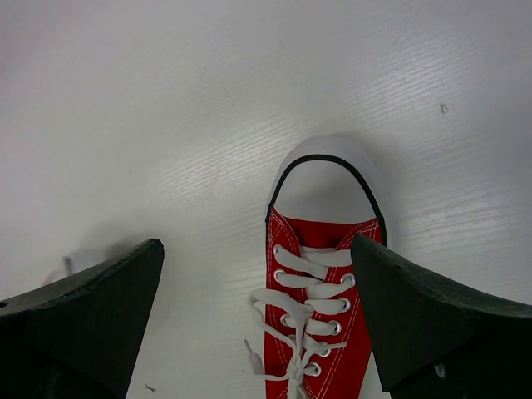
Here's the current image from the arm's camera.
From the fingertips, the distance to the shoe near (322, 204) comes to 7 centimeters.
